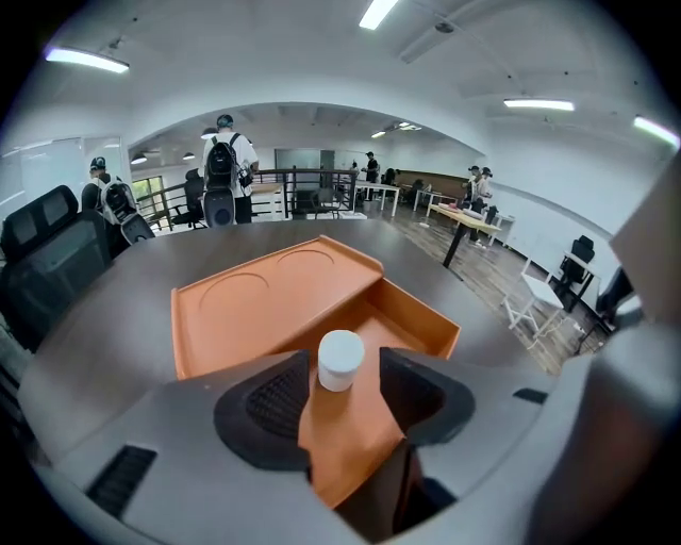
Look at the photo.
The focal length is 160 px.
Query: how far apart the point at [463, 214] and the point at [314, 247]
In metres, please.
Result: 1.875 metres.
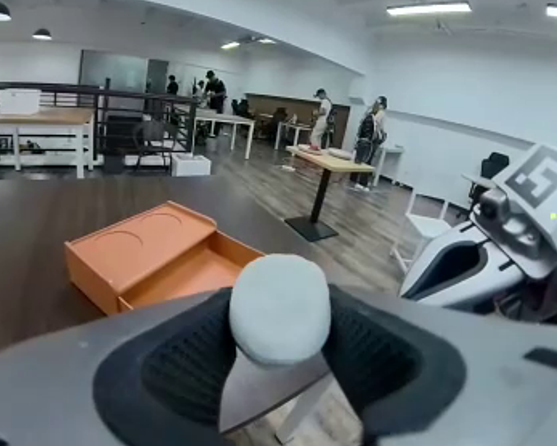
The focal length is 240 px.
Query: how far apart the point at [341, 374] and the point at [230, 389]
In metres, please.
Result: 0.272 metres.
